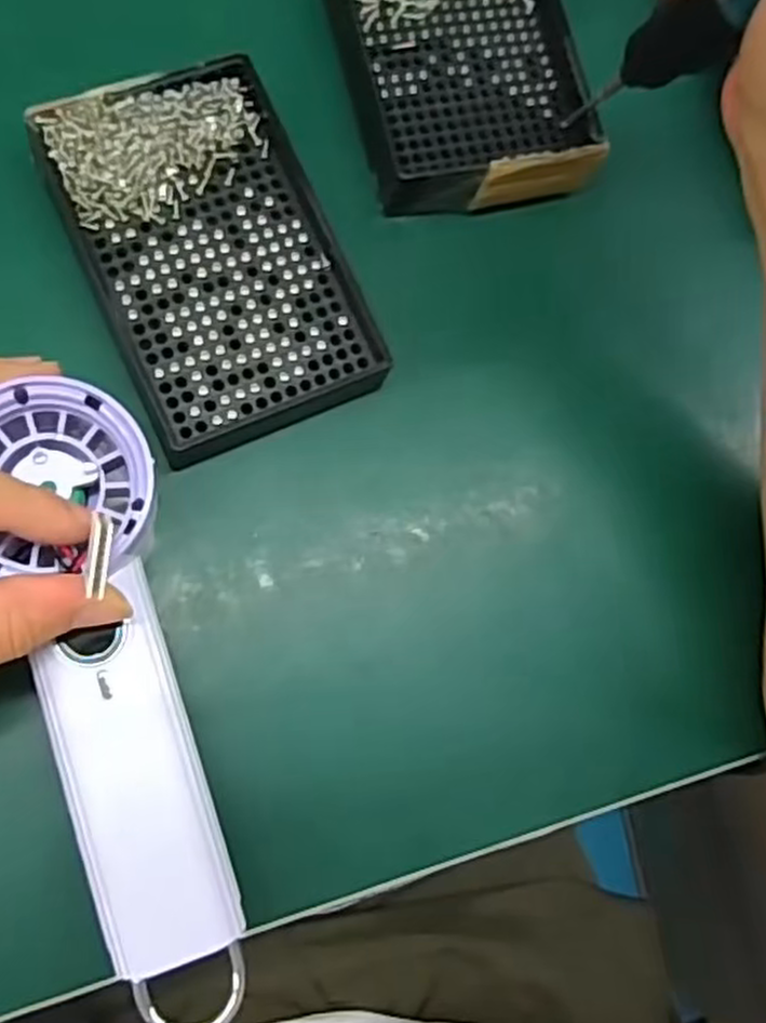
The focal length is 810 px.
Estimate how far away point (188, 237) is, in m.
0.294
